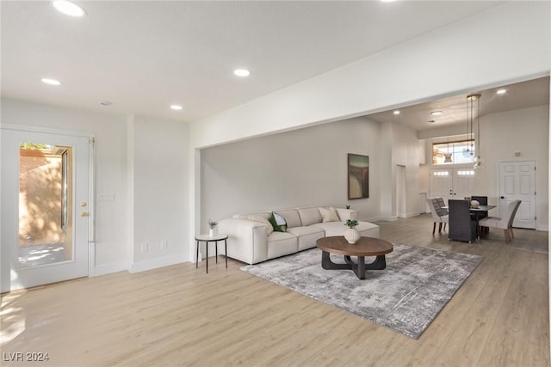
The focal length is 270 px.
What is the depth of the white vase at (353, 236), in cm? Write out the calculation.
Opposite edges: (343, 235), (360, 235)
True size: about 24.5 cm
Size in the image = 360 - 343 = 17 px
Distance from the camera = focal length * true size / size in the image = 270 * 24.5 / 17 = 389.1 cm
